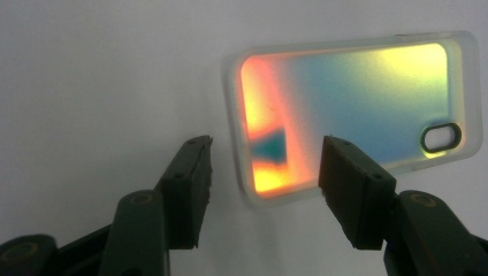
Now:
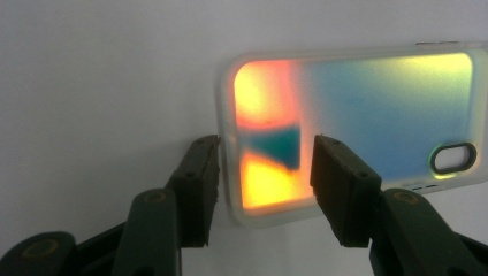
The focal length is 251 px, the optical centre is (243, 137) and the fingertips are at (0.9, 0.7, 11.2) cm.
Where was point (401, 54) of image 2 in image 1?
[383, 45]
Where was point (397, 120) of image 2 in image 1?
[386, 104]
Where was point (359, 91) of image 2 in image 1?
[350, 79]
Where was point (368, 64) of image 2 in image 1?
[355, 56]
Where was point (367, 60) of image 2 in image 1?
[354, 52]
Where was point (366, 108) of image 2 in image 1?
[357, 95]
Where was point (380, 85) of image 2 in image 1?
[367, 74]
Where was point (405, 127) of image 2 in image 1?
[394, 110]
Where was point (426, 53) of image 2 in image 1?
[404, 44]
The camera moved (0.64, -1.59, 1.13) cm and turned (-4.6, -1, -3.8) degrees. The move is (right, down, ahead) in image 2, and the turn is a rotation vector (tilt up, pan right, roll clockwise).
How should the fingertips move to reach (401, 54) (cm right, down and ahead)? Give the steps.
In image 1: (383, 45)
Lens distortion: small
Without the rotation = (383, 45) rotated by (4.6, 1, 3.8) degrees = (400, 31)
Shift in y = 31 - 54 = -23 px
Pixels from centre = 31 - 137 = -106 px
Depth = (focal length · move down - pixels from centre · move ahead) / shift = (251 · (-1.59) - (-106) · 1.13) / (-23) = (-399.09 - (-119.78)) / (-23) = -279.31 / (-23) = 12.1 cm
Right of the camera = (x - centre x) · depth / focal length = (401 - 243) · 12.1 / 251 = 7.6 cm
Down from the camera = (y - centre y) · depth / focal length = (54 - 137) · 12.1 / 251 = -4.0 cm
Offset = (right, down, depth) - fingertips = (7.6, -4.0, 12.1) - (0.9, 0.7, 11.2) = (6.7, -4.7, 0.9) cm
If I closed now, would that point be between the fingertips? no
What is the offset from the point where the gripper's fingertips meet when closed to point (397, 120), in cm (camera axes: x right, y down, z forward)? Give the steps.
In image 1: (386, 104)
Lens distortion: small
Without the rotation = (386, 104) rotated by (4.6, 1, 3.8) degrees = (396, 93)
Shift in y = 93 - 120 = -27 px
Pixels from centre = 93 - 137 = -44 px
Depth = (focal length · move down - pixels from centre · move ahead) / shift = (251 · (-1.59) - (-44) · 1.13) / (-27) = (-399.09 - (-49.72)) / (-27) = -349.37 / (-27) = 12.9 cm
Right of the camera = (x - centre x) · depth / focal length = (397 - 243) · 12.9 / 251 = 7.9 cm
Down from the camera = (y - centre y) · depth / focal length = (120 - 137) · 12.9 / 251 = -0.9 cm
Offset = (right, down, depth) - fingertips = (7.9, -0.9, 12.9) - (0.9, 0.7, 11.2) = (7.0, -1.6, 1.7) cm
If I closed now, would that point be between the fingertips? no
